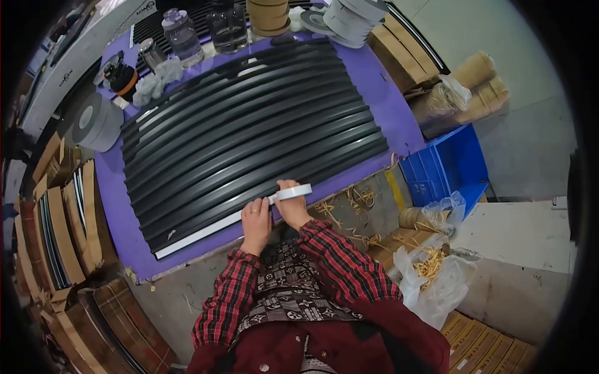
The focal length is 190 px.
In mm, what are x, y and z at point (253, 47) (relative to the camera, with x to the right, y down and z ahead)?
(-124, -514, 504)

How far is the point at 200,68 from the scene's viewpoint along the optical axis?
490 millimetres

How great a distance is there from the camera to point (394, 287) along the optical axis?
27.3 centimetres

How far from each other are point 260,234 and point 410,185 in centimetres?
139.4

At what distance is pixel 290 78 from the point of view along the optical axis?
1.665 feet

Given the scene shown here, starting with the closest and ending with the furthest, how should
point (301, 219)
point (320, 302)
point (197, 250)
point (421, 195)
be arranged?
point (320, 302) < point (301, 219) < point (197, 250) < point (421, 195)

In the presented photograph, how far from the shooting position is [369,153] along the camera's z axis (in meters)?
0.541

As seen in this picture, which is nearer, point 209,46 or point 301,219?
point 301,219

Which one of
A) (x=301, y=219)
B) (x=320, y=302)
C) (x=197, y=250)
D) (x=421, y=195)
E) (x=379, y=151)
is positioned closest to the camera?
(x=320, y=302)

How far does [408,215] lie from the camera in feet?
4.065

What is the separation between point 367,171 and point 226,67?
565 millimetres

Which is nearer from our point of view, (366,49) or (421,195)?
(366,49)

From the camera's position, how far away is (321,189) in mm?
524

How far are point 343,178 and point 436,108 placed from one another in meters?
1.184

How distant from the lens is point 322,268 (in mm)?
392

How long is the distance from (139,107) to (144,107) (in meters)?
0.034

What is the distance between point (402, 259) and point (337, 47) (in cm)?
97.3

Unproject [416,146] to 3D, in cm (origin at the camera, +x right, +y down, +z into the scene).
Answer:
(47.7, -19.1, 59.0)

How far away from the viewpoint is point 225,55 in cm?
50.1

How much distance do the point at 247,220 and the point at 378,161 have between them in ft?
1.413

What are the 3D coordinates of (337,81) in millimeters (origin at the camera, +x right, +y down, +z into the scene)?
(155, -376, 524)

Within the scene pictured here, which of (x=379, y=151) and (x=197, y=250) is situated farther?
(x=379, y=151)

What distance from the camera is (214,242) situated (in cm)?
49.5
